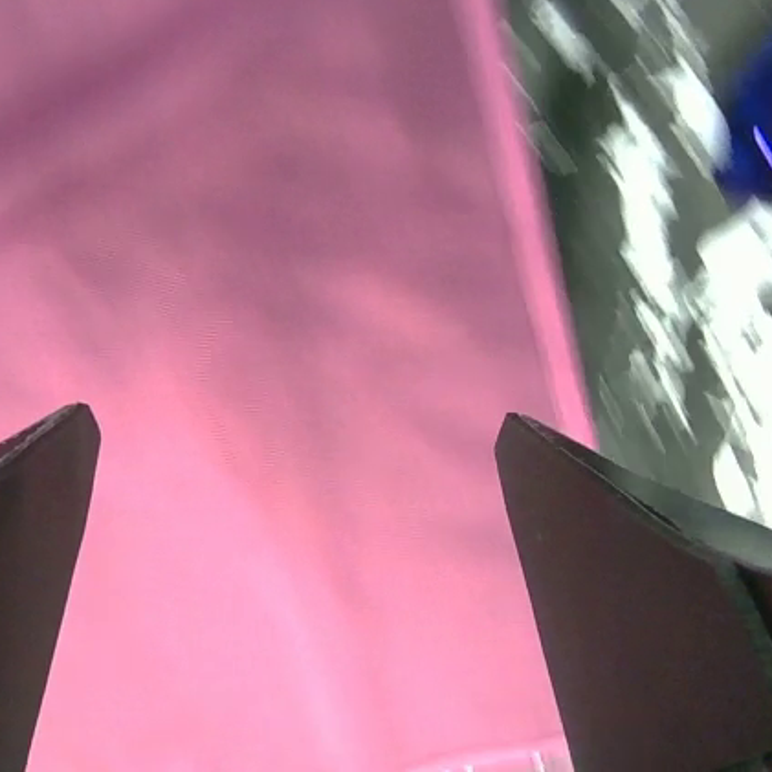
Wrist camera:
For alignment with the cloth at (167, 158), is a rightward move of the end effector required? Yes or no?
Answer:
no
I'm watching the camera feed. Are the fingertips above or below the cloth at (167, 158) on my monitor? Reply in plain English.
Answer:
In the photo, the fingertips are below the cloth at (167, 158).
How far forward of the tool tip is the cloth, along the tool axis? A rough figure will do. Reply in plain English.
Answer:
Estimated 7cm.
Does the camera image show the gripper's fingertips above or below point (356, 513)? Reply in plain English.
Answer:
The gripper's fingertips appear above point (356, 513) in the camera image.
